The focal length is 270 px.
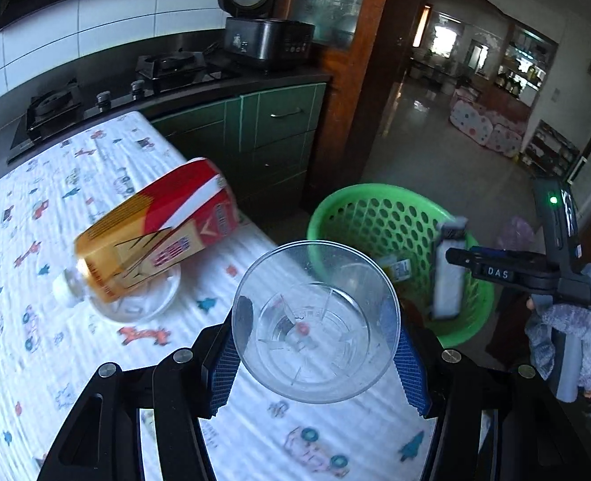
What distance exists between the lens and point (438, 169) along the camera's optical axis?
2.118 m

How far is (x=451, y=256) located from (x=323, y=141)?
98.9cm

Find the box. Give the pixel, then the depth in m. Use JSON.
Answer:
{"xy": [449, 274], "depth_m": 0.300}

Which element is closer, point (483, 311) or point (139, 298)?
point (139, 298)

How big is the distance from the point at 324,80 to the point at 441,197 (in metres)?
1.357

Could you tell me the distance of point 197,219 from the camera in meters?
0.204

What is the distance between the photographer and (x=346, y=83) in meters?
0.930

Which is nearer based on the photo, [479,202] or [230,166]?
[230,166]

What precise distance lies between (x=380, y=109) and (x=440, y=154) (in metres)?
1.636

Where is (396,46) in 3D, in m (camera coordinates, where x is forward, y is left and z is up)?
(0.858, -0.396, 0.788)

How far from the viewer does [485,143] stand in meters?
2.794

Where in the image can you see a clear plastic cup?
(316, 256)

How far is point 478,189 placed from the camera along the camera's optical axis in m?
2.028

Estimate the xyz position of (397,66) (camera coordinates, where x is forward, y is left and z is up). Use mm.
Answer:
(963, -429, 757)

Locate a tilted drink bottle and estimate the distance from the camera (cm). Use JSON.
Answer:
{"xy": [150, 234], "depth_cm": 18.6}

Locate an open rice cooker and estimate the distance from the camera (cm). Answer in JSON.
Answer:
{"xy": [266, 38], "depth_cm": 70.8}

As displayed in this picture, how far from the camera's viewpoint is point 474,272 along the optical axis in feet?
0.682

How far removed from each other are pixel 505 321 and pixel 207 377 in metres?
1.500

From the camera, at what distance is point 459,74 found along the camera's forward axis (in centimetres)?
372.0

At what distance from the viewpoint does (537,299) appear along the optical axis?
0.534ft

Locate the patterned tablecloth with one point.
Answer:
(17, 221)

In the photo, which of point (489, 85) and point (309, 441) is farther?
point (489, 85)

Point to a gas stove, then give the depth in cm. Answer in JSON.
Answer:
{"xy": [168, 65], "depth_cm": 69.1}
